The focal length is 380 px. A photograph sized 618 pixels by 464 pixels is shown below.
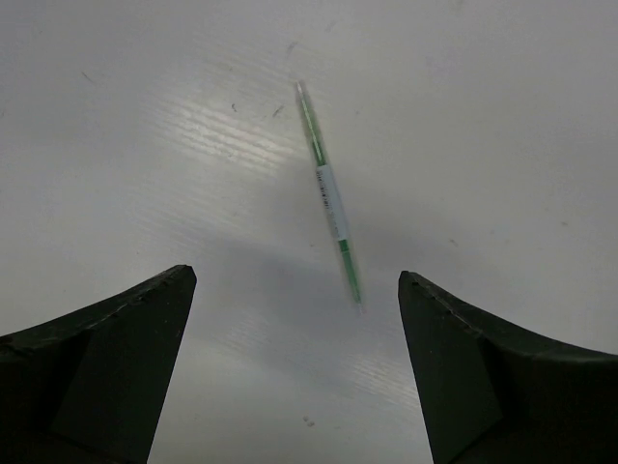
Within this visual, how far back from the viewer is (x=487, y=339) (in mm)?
79

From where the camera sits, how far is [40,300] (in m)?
0.244

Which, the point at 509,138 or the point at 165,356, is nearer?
the point at 165,356

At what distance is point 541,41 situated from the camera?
237mm

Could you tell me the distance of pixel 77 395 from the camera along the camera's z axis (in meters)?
0.078

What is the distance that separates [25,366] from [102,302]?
4.2 cm

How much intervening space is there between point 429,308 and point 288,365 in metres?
0.169

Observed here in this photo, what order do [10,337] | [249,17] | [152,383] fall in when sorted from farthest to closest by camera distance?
[249,17] → [152,383] → [10,337]

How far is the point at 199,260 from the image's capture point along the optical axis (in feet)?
0.804

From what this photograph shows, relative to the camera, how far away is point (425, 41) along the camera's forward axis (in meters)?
0.233

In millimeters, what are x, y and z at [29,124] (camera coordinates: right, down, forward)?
(-171, -68, 229)

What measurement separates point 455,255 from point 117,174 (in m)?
0.224

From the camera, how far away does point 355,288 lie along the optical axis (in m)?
0.251

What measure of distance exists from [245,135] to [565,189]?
0.214m

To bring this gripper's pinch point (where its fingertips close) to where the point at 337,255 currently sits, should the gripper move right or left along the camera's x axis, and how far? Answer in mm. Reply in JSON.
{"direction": "right", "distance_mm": 25}

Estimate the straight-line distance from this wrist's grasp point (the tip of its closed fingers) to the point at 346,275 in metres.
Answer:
0.106

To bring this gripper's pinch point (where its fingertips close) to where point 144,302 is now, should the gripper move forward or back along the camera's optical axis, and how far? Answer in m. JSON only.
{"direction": "back", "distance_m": 0.042}

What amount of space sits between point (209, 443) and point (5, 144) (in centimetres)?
23.4

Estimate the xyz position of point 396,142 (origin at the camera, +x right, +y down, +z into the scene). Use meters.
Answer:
(0.056, -0.059, 0.241)

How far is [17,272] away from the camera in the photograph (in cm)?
24.0

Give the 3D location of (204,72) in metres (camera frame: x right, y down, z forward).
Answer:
(-0.064, -0.099, 0.230)

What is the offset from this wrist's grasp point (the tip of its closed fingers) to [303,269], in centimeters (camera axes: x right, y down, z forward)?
(0.3, 0.5, 10.0)

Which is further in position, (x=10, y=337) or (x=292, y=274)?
(x=292, y=274)

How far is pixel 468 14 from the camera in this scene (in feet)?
0.763

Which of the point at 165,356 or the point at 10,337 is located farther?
the point at 165,356

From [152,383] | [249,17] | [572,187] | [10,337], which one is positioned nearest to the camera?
[10,337]

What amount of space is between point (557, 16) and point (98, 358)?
0.302 m
